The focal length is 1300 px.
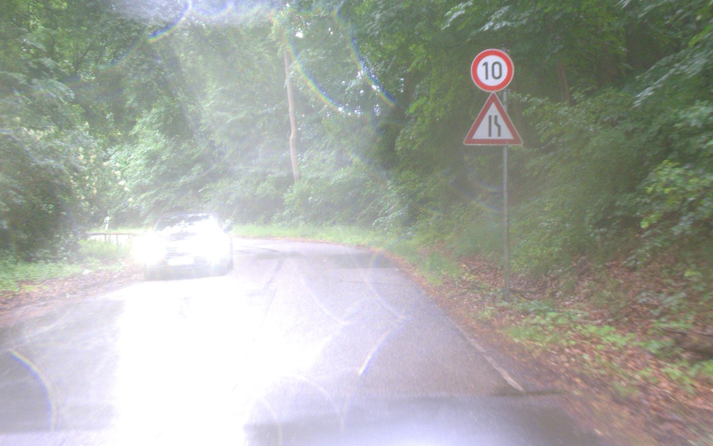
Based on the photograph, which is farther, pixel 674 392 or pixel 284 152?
pixel 284 152

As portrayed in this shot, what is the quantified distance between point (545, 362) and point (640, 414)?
10.0 ft

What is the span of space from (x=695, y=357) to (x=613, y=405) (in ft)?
14.1

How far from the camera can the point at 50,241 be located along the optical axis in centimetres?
3913

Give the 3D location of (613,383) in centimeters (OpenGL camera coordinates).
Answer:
(211, -131, -1065)

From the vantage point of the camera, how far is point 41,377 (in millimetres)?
11303

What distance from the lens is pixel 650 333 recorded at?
15.9 m

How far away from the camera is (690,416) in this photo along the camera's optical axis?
29.7ft

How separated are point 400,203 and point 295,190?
16.3 m

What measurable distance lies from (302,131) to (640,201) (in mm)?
50724

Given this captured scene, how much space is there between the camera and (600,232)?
21.0 meters

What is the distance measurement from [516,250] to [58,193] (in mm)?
14394

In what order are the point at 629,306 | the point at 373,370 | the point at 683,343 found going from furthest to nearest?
the point at 629,306 → the point at 683,343 → the point at 373,370

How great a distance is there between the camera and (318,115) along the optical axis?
72.0 m

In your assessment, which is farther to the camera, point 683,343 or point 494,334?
point 494,334

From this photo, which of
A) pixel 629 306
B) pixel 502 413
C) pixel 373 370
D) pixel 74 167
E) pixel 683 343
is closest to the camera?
pixel 502 413

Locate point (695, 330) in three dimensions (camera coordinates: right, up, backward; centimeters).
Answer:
(380, -119, -1456)

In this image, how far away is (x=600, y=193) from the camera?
2155 centimetres

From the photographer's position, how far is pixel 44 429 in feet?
28.4

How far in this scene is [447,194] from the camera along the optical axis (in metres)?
49.1

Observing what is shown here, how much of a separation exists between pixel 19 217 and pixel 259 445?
90.0 ft

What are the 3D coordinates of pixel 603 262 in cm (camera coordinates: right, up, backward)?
(396, -63, -2081)

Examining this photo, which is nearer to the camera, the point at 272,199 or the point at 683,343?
the point at 683,343
